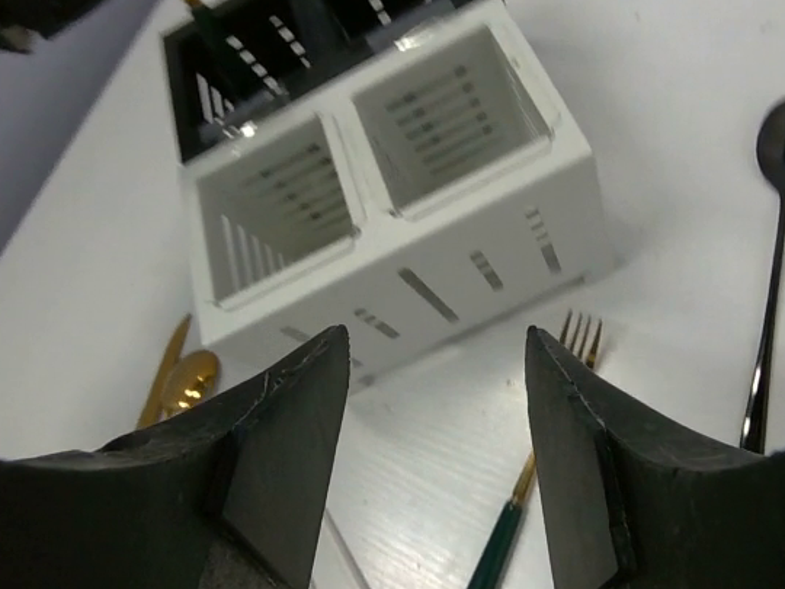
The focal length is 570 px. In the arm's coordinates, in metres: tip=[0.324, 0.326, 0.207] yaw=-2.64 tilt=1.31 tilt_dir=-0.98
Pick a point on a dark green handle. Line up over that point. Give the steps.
Dark green handle: at (503, 535)
Spot straight below the gripper: (563, 440)
Gap right in the image ~ -0.034 m
Gap up in the image ~ -0.047 m
Image right, in the arm's axes = (cos(yaw), sin(yaw)) = (cos(-2.64), sin(-2.64)) = (-0.877, -0.481)
Image up, in the arm's axes = (-sin(yaw), cos(yaw)) = (0.481, -0.877)
Move = gap right * image right + gap up * image up = -0.034 * (-0.877, -0.481) + (-0.047) * (0.481, -0.877) = (0.007, 0.058) m
Goal = tip + move = (0.324, 0.326) + (0.007, 0.058) = (0.331, 0.384) m
Length of the move = sqrt(0.007**2 + 0.058**2) = 0.058 m
Lined up before moving (within 0.02 m)? 0.058 >= 0.02, so no
